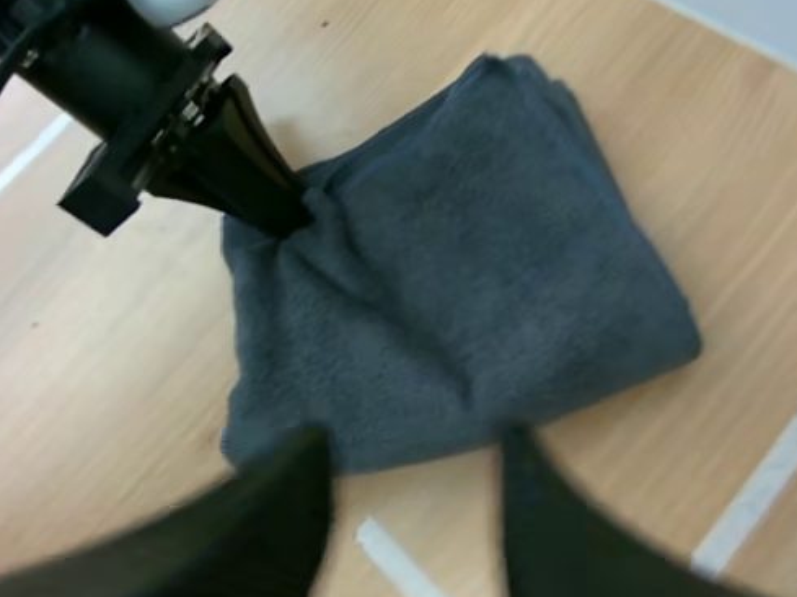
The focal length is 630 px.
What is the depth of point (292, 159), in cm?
35.6
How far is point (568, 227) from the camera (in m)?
0.290
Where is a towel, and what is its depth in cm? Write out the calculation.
Pixel: (473, 283)
Edge pixels: (229, 404), (618, 191)
Size in pixels = sqrt((618 - 229)^2 + (404 - 191)^2) = 443 px
Actual size ≈ 20.8 cm
Distance from the camera = focal length * actual size / size in pixels = 630 * 20.8 / 443 = 29.6 cm
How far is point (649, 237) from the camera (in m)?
0.300
